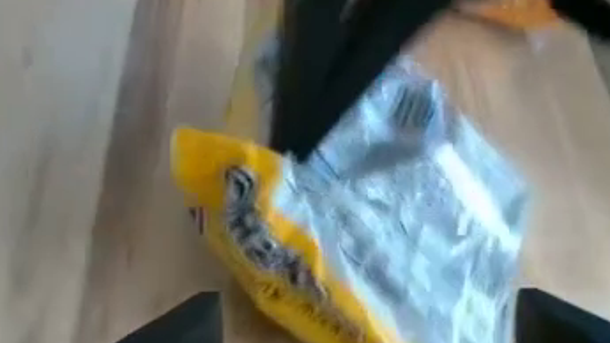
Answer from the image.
- Which one is less deep in the scene, pixel column 78, row 60 or pixel column 435, row 15?
= pixel column 435, row 15
- Is pixel column 439, row 335 nearer than 8 cm to the camera or not?
= No.
- Please compute the straight-line distance between pixel column 283, row 267 and pixel column 439, row 335. Answer in cm. A rough figure will do. Just the number.
= 5
- what is distance of pixel column 303, row 207 to the camera
Answer in cm. A rough figure will do. Just the number.
= 14
- Find the distance between pixel column 241, row 152 and the camera. Answer in cm. A rough figure will do. Just the number.
= 13
- Estimate the true distance between pixel column 435, row 15 and pixel column 303, row 207. Answer in cm. A rough figure will do. Just the number.
= 6
